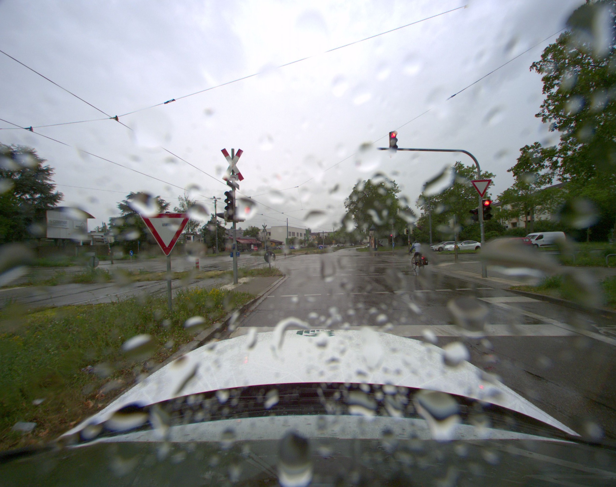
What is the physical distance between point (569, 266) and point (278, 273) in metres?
13.3

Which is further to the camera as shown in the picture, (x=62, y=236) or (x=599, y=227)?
(x=599, y=227)

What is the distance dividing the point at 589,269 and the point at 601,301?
6408 mm

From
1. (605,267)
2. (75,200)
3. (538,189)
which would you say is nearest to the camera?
(75,200)

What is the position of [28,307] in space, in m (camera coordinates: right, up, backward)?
(-7.10, -1.62, -5.77)

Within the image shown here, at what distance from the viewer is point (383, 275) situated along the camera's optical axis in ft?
34.8

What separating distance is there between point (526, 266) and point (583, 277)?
354 centimetres

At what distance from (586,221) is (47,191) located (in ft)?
314

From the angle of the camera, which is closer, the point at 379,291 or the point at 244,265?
the point at 379,291

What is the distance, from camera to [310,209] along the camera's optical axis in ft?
118

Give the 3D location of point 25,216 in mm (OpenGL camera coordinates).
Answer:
(-41732, 3649, -33486)

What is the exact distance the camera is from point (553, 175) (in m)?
14.4

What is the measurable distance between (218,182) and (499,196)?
173ft

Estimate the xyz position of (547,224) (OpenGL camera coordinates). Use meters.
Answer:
(53.79, 3.95, -52.63)

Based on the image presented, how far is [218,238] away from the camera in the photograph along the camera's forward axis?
5109 centimetres

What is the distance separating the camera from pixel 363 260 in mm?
19077

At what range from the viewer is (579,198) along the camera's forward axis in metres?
38.3

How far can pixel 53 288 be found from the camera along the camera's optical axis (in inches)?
355

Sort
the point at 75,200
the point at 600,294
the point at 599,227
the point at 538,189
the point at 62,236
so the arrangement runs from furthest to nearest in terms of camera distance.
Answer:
1. the point at 599,227
2. the point at 62,236
3. the point at 538,189
4. the point at 600,294
5. the point at 75,200

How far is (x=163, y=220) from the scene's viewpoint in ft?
13.2

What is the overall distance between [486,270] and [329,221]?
2607cm

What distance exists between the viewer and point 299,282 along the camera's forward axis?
9205mm

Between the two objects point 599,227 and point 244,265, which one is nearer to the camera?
point 244,265
